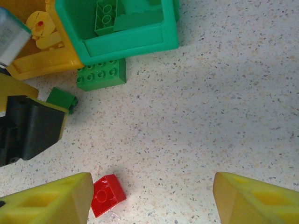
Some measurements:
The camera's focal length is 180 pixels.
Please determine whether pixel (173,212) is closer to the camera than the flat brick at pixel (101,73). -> yep
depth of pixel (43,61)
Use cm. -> 23.7 cm
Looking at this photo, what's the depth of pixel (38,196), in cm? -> 7.0 cm
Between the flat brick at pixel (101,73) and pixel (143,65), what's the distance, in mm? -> 53 mm
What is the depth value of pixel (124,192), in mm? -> 209 mm
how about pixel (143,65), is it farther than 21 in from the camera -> nope
